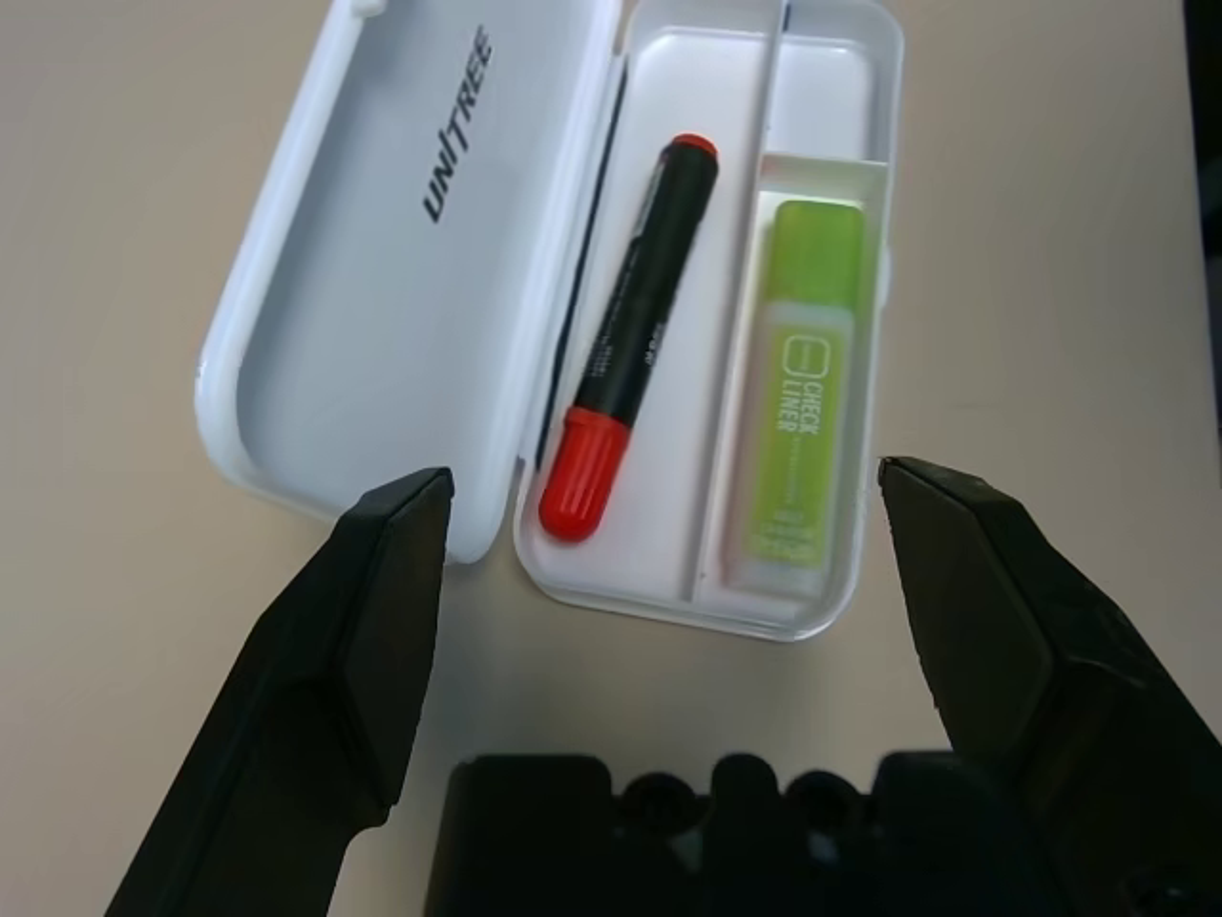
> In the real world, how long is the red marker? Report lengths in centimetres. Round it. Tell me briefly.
Looks like 12 cm.
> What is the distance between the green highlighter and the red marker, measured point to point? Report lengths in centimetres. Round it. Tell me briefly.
Straight line: 5 cm.
